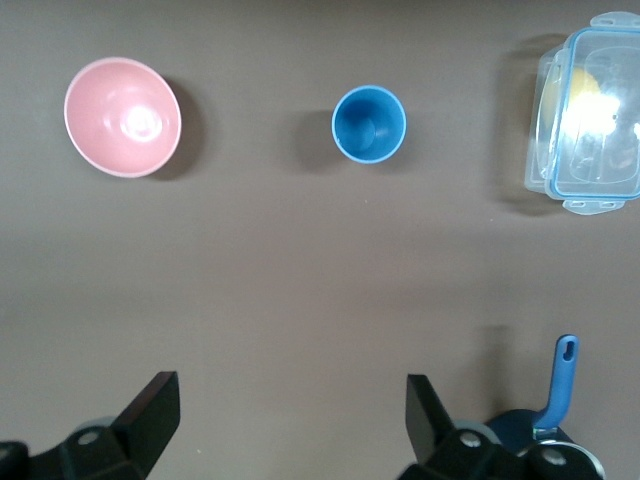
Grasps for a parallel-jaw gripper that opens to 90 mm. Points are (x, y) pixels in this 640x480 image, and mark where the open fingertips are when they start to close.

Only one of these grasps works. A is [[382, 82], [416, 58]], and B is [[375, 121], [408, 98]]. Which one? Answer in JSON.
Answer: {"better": "B", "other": "misses"}

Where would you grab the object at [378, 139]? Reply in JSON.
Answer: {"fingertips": [[323, 137], [380, 84]]}

